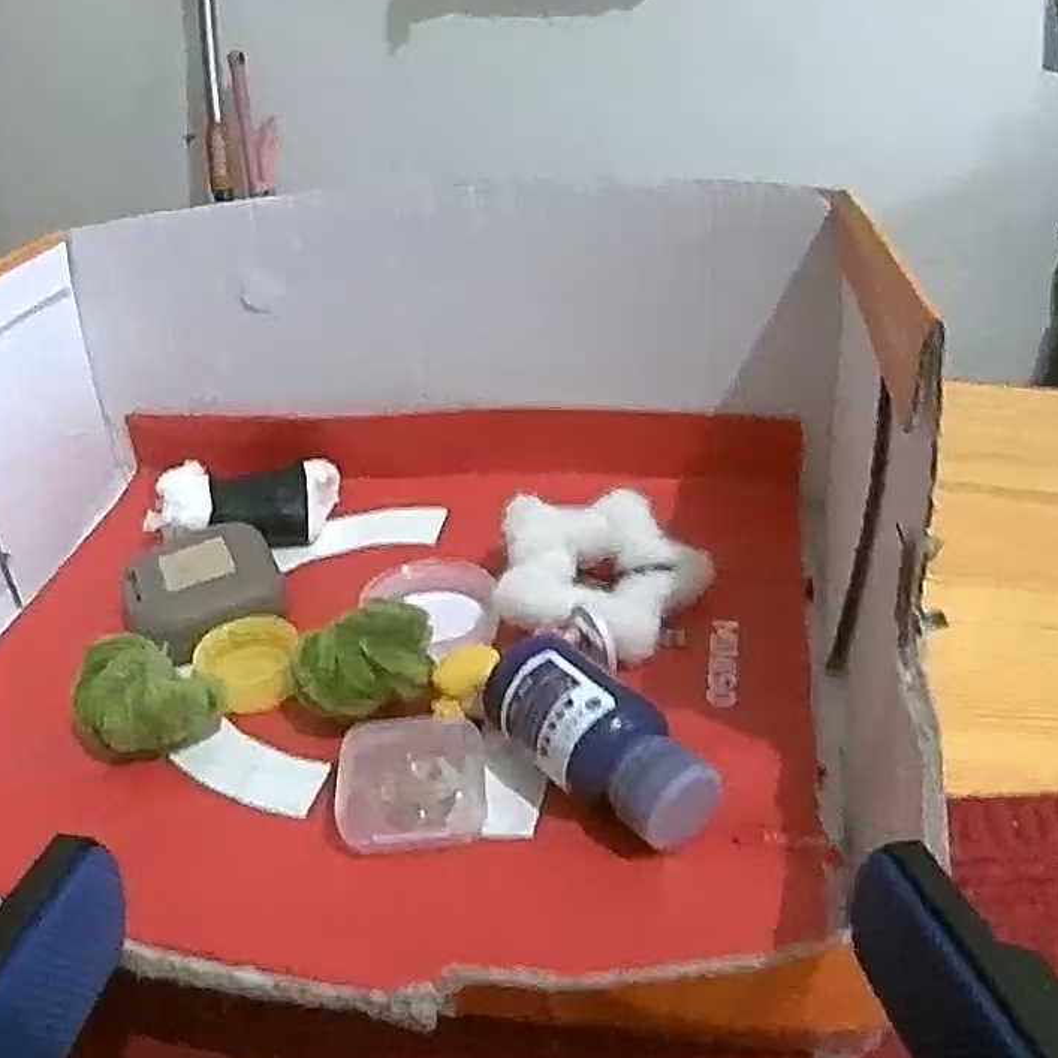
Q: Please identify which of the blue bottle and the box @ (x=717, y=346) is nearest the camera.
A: the blue bottle
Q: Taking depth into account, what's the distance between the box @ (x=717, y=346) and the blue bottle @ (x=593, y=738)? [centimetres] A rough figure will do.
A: 15 cm
